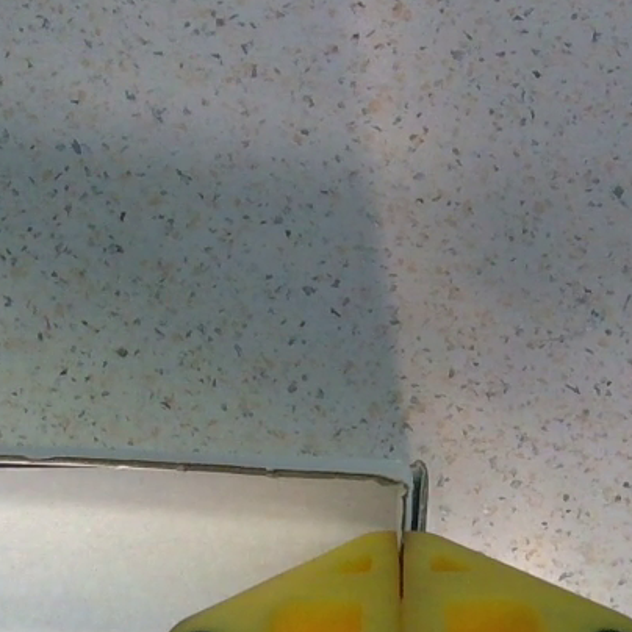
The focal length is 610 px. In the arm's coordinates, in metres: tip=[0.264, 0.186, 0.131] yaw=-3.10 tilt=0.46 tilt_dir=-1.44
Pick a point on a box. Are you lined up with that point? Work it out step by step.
Box: pixel (125, 546)
Going straight down, the gripper lands at: (417, 439)
Offset right in the image ≈ -0.105 m
Offset up in the image ≈ -0.039 m
Image right, in the arm's axes = (cos(yaw), sin(yaw)) = (cos(-3.10), sin(-3.10)) = (-0.999, -0.042)
Image up, in the arm's axes = (-sin(yaw), cos(yaw)) = (0.042, -0.999)
Move = offset right · image right + offset up · image up = -0.105 · (-0.999, -0.042) + (-0.039) · (0.042, -0.999) = (0.103, 0.043) m
New position = tip + move = (0.264, 0.186) + (0.103, 0.043) = (0.367, 0.229) m
Distance to move = √(0.103² + 0.043²) = 0.112 m
Lined up (within 0.02 m)? 0.112 ≥ 0.02, so no
